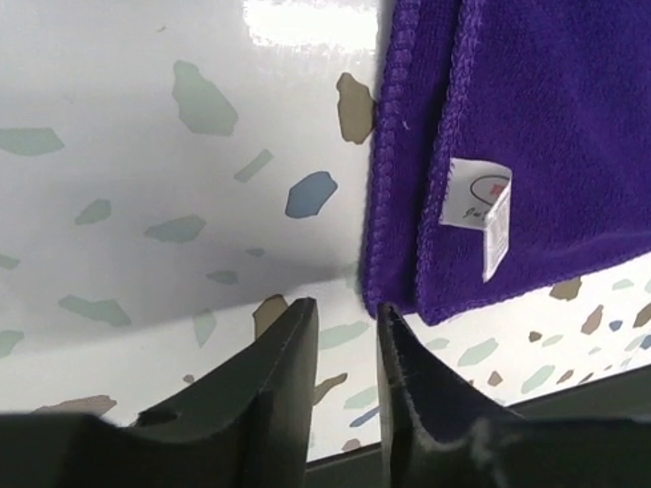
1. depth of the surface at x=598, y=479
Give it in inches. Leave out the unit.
1.2
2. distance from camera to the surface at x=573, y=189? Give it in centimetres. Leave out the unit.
17.0
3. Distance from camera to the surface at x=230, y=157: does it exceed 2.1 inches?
Yes.
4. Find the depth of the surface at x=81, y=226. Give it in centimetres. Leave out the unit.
12.4
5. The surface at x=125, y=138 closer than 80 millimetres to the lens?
No.
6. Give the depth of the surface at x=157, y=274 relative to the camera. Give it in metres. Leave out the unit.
0.140
